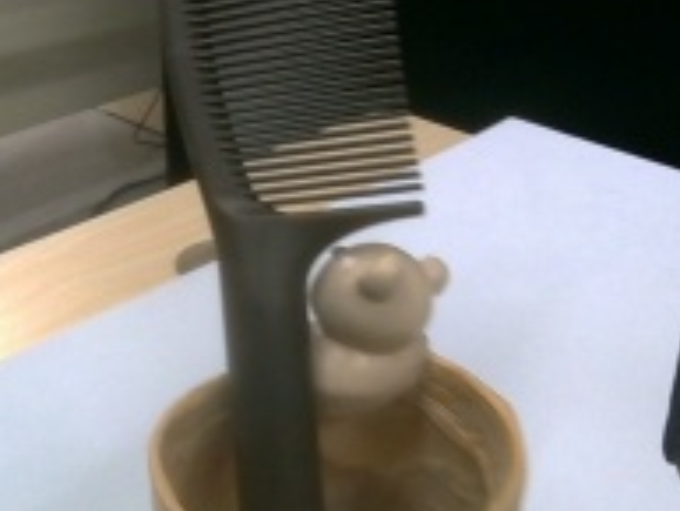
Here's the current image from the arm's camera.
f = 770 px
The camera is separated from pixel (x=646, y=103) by 78.8 centimetres.
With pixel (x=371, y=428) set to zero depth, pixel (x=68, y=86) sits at 129.8 centimetres.
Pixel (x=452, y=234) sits 38.8 centimetres from the camera.
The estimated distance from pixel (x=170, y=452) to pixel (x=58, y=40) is 145.0 centimetres.
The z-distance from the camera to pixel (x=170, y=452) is 15.0 centimetres.
